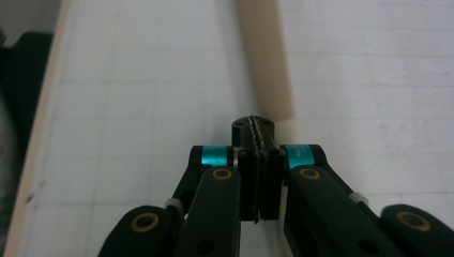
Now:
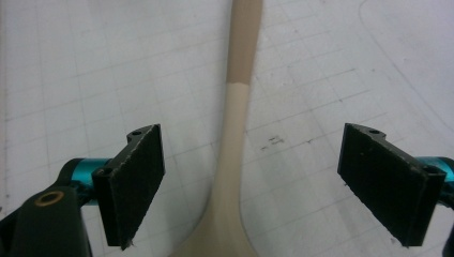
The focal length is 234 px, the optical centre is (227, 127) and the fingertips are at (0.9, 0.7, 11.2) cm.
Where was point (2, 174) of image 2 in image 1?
[42, 154]
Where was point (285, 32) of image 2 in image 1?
[431, 71]
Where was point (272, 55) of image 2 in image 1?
[407, 98]
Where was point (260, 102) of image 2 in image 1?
[381, 159]
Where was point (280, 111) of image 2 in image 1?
[403, 181]
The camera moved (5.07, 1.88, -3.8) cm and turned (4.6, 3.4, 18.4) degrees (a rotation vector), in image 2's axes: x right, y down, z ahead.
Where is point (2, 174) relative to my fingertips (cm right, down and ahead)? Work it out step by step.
In image 1: (42, 154)
Lens distortion: small
Corrected for the turn = (42, 154) rotated by (-4.6, -3.4, -18.4) degrees = (37, 239)
Shift in y = 239 - 174 = 65 px
Pixels from centre = 239 - 127 = 112 px
Depth = (focal length × move down - pixels from centre × move ahead) / shift = (234 × 1.88 - 112 × (-3.8)) / 65 = (439.92 - (-425.6)) / 65 = 865.52 / 65 = 13.3 cm
Right of the camera = (x - centre x) × depth / focal length = (2 - 227) × 13.3 / 234 = -12.8 cm
Down from the camera = (y - centre y) × depth / focal length = (174 - 127) × 13.3 / 234 = 2.7 cm
From the fingertips = (right, down, depth) - fingertips = (-12.8, 2.7, 13.3) - (0.9, 0.7, 11.2) = (-13.7, 2.0, 2.1) cm
Between the fingers? no
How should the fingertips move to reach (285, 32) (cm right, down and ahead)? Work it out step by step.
In image 1: (431, 71)
Lens distortion: small
Corrected for the turn = (431, 71) rotated by (-4.6, -3.4, -18.4) degrees = (381, 37)
Shift in x = 381 - 285 = 96 px
Pixels from centre = 381 - 227 = 154 px
Depth = (focal length × move right - pixels from centre × move ahead) / shift = (234 × 5.07 - 154 × (-3.8)) / 96 = (1186.38 - (-585.2)) / 96 = 1771.58 / 96 = 18.5 cm
Right of the camera = (x - centre x) × depth / focal length = (285 - 227) × 18.5 / 234 = 4.6 cm
Down from the camera = (y - centre y) × depth / focal length = (32 - 127) × 18.5 / 234 = -7.5 cm
From the fingertips = (right, down, depth) - fingertips = (4.6, -7.5, 18.5) - (0.9, 0.7, 11.2) = (3.7, -8.2, 7.3) cm
Between the fingers? no
